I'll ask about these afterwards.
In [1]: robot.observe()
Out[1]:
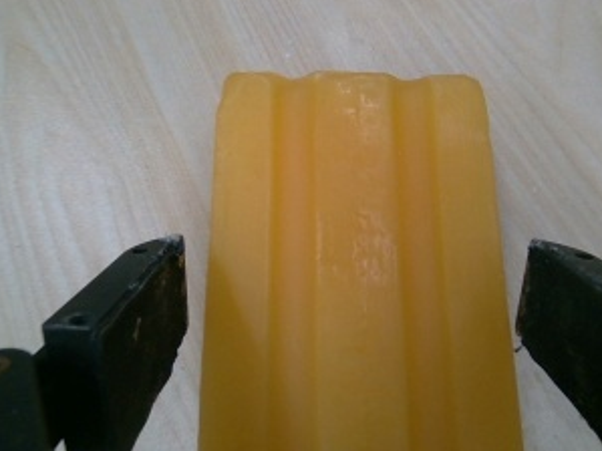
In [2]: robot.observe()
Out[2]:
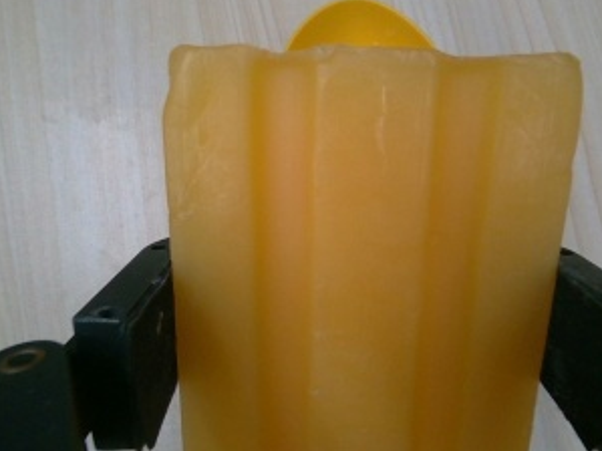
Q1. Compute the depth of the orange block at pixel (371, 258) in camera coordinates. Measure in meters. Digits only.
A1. 0.071

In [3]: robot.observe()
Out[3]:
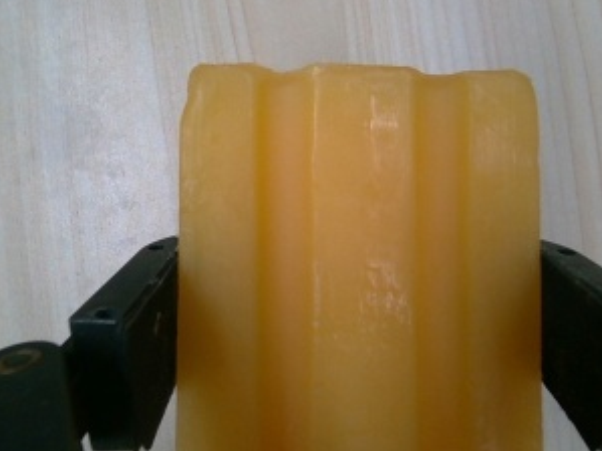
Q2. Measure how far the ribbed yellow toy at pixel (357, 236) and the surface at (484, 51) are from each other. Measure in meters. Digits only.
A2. 0.140

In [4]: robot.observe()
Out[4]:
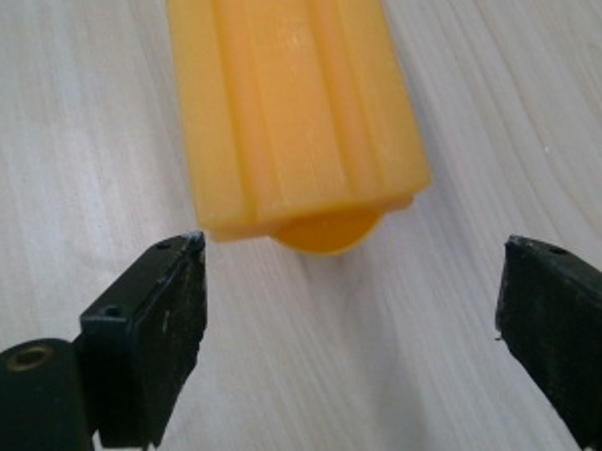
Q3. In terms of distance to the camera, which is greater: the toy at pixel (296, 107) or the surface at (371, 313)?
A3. surface at (371, 313)

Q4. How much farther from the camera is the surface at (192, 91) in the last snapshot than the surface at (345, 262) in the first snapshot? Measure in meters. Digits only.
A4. 0.035

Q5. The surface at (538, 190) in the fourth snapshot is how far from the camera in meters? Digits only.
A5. 0.218

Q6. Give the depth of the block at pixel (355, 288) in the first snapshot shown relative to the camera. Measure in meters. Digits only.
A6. 0.102

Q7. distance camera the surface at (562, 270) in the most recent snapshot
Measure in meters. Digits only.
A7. 0.079

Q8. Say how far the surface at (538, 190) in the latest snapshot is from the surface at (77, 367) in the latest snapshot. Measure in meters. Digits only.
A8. 0.221

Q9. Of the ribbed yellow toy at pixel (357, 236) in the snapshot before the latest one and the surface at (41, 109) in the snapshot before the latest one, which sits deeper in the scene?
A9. surface at (41, 109) in the snapshot before the latest one

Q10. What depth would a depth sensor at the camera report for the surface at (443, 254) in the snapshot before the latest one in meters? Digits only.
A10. 0.076

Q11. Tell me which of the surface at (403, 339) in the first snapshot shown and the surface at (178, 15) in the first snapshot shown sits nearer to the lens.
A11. surface at (403, 339) in the first snapshot shown

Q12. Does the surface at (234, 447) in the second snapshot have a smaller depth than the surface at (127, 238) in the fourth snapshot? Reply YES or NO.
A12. YES

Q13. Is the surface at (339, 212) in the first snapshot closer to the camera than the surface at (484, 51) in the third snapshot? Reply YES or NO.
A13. YES

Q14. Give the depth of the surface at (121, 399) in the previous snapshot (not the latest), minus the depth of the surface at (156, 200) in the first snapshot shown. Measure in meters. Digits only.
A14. -0.070

